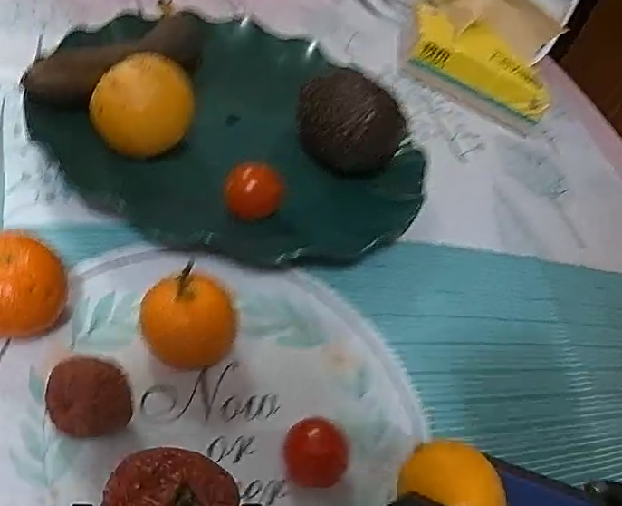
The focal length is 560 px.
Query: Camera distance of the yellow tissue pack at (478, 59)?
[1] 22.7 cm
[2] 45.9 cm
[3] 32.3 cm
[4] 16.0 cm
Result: [2]
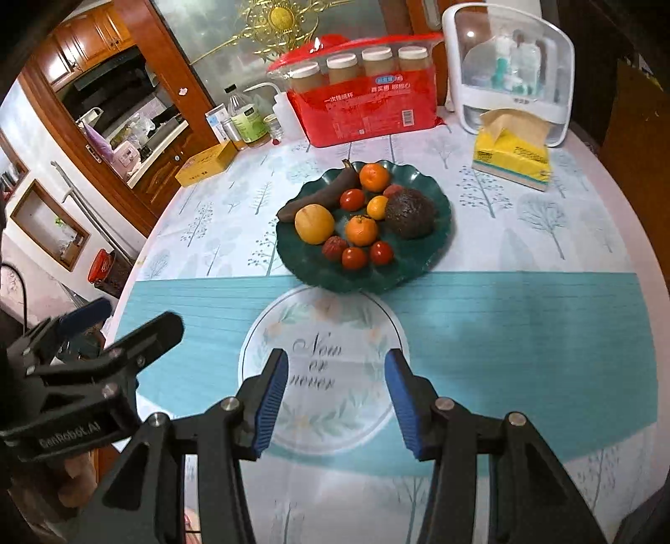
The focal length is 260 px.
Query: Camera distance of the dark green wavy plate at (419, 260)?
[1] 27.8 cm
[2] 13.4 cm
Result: [1]
